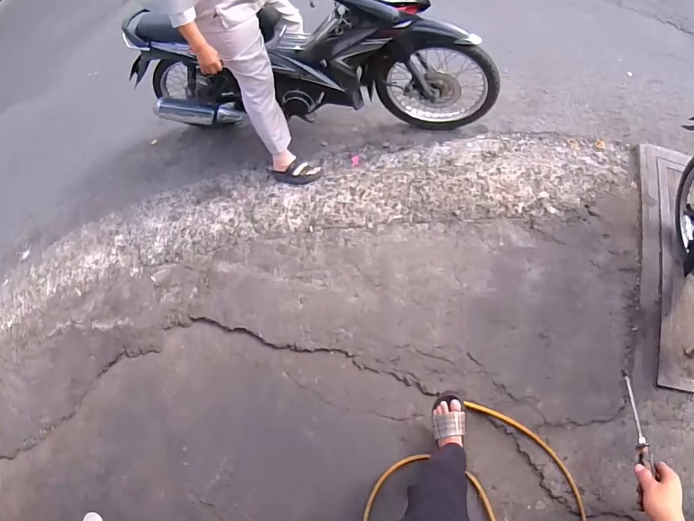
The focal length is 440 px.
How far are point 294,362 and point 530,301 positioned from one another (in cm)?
90.4

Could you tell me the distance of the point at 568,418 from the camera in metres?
1.263

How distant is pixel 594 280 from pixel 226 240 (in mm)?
1514

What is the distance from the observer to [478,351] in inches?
56.87

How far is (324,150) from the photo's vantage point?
2.066m

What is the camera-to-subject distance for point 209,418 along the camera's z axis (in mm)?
1495

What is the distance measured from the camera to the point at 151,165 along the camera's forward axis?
214.6cm

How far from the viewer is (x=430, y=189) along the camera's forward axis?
5.829 feet

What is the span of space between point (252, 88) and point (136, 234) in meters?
0.883

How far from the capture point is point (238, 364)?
1.591 metres

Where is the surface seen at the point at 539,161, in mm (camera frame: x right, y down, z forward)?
(859, -471, 1819)

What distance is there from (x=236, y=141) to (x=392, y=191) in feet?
3.216

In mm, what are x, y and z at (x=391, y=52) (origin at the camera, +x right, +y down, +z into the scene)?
(140, -837, 1599)

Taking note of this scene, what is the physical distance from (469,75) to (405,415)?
1.434 meters

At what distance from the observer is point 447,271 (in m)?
1.602

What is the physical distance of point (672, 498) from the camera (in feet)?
1.375

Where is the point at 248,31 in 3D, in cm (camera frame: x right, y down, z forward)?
(-42.9, -89.9, 152.6)
